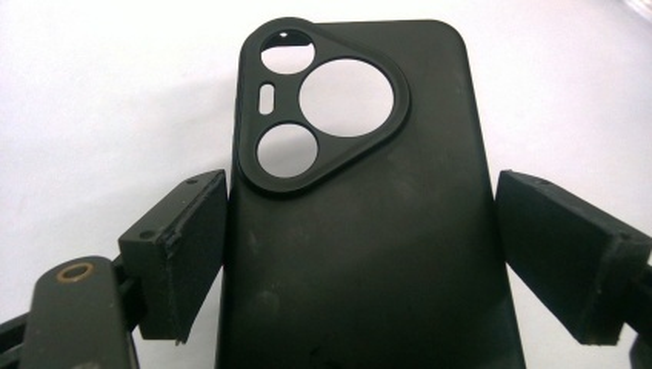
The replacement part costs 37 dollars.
Find the distance between the spot at <563, 20> and the camera. Answer in centimeters. Round it. Tell me briefly.
=> Estimated at 25 cm.
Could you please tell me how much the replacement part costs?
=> 37 dollars
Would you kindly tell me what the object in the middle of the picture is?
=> It is a black phone case with cutouts for the cameras.
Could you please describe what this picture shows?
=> The picture shows a black phone case with camera cutouts between two dark gripper fingers, against a plain white surface.
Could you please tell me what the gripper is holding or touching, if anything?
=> The gripper's two fingers are on either side of a black phone case and appear to be touching its edges.
Is the spot at <472, 126> more in the foreground than the spot at <82, 93>?
=> Yes
